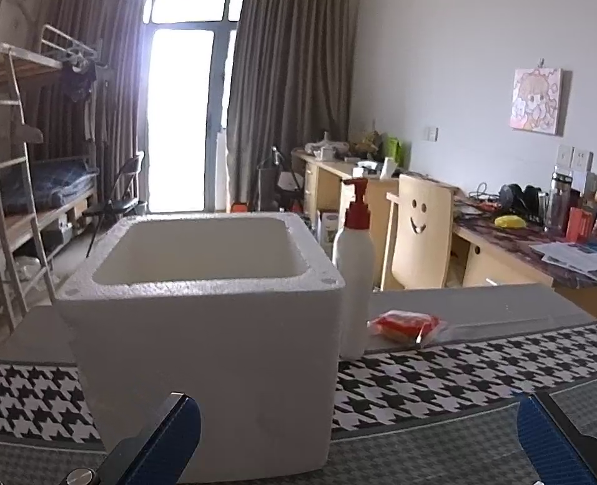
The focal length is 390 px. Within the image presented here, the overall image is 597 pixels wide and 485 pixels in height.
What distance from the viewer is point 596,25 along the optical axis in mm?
976

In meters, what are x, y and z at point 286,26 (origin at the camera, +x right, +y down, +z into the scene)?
(-0.186, -2.138, 3.390)

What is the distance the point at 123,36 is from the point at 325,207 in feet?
8.596

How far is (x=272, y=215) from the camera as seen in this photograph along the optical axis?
360 millimetres

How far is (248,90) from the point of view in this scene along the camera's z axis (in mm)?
3507

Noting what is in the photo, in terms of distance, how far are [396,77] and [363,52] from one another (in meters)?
0.839

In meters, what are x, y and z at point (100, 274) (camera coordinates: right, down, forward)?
(-0.132, 0.018, 0.232)

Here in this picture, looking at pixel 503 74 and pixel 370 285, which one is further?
pixel 503 74

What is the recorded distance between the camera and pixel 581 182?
109.6cm

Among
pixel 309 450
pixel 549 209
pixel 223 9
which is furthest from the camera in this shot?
pixel 223 9

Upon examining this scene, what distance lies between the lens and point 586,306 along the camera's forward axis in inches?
28.02

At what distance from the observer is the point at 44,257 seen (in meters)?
1.787

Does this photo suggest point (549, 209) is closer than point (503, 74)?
Yes

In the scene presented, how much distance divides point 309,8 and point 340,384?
390.1 cm

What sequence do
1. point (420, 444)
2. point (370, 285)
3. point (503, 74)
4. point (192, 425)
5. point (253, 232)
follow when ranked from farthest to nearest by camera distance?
point (503, 74), point (370, 285), point (253, 232), point (420, 444), point (192, 425)

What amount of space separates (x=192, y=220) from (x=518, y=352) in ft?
1.376

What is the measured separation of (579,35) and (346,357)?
1.573 m

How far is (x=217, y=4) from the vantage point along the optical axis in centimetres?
334.1

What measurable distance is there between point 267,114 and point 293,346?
11.921 feet

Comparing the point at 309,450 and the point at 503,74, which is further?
the point at 503,74

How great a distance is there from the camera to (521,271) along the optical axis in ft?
2.661

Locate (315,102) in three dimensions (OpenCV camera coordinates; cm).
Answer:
(13.1, -140.9, 368.8)

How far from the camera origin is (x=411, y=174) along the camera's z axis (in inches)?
94.11
